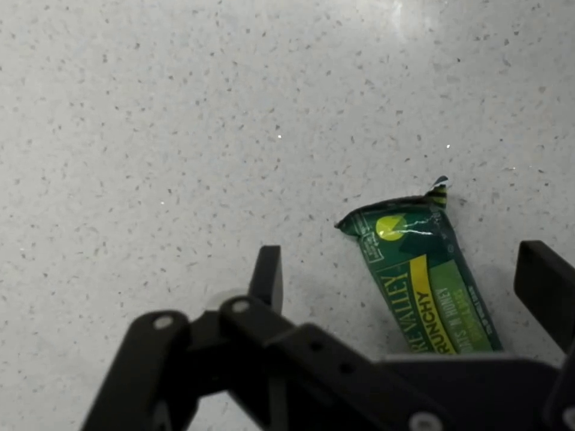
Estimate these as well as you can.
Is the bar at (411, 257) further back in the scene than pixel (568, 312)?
yes
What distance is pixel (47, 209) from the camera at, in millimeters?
It's 263 millimeters away.
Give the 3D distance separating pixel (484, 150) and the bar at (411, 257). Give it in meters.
Approximately 0.064 meters.
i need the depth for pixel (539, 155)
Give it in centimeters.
The depth is 19.8 centimeters.
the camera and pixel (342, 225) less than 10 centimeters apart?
no
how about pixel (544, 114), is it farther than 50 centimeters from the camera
no
